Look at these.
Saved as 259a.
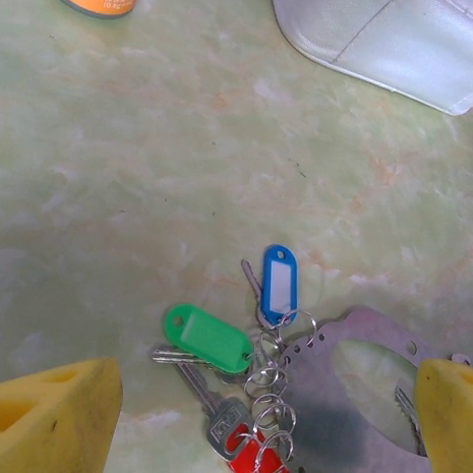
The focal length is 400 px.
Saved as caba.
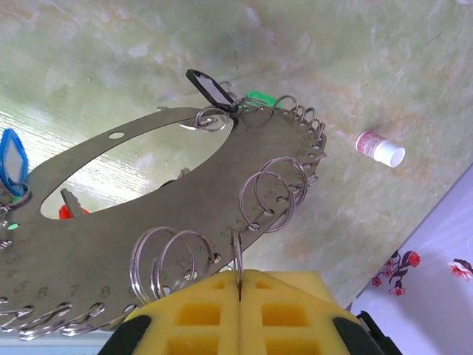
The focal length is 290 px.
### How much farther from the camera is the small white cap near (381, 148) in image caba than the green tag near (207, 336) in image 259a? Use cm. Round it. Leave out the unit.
14

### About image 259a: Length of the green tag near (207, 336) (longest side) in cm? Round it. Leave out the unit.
5

